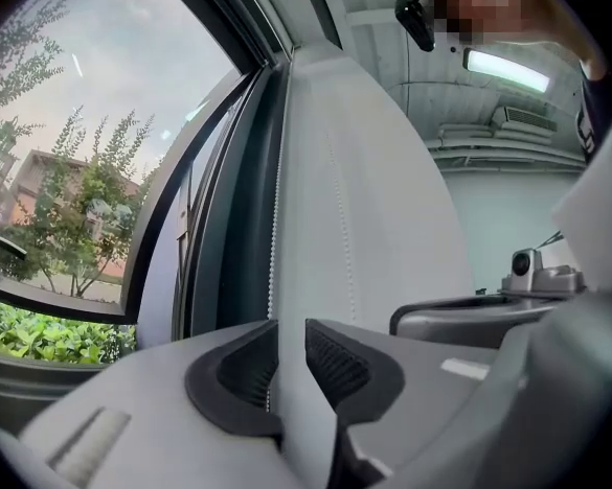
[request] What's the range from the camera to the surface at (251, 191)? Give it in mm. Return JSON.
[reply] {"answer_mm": 204}
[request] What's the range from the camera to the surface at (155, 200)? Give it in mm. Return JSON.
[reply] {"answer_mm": 224}
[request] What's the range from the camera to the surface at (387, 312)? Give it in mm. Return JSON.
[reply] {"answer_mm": 141}
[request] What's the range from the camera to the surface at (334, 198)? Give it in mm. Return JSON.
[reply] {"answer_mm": 199}
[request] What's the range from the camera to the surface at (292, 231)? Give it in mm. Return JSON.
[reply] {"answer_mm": 206}
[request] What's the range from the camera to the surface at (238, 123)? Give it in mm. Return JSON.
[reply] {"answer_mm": 206}
